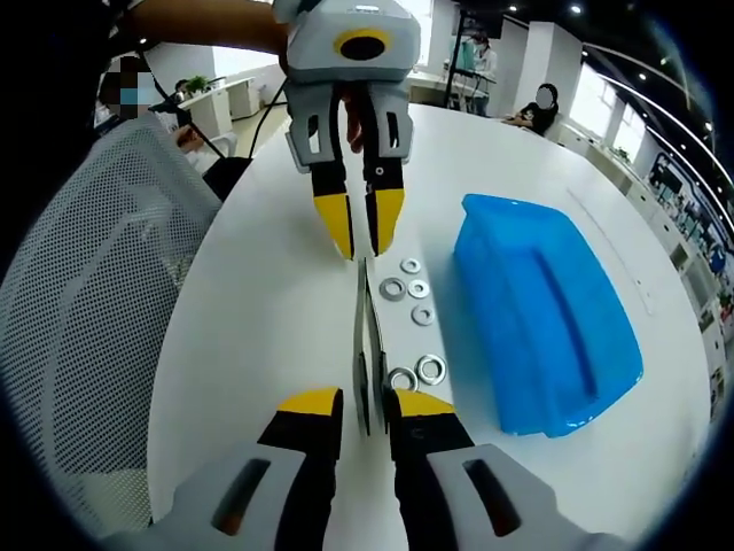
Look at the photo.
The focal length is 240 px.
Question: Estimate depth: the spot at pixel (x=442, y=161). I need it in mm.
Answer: 318 millimetres

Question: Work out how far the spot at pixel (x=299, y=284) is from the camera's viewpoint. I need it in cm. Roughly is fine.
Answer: 17 centimetres

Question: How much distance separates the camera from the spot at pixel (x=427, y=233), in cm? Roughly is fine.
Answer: 21 centimetres

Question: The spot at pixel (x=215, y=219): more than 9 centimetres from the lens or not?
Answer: yes

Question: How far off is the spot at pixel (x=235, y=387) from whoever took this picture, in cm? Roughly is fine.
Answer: 12 centimetres

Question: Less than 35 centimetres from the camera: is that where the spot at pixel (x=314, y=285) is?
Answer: yes

